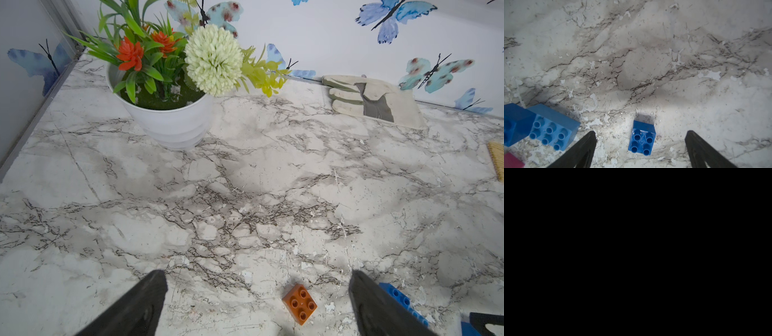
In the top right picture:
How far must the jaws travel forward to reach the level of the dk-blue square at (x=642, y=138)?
1.8 cm more.
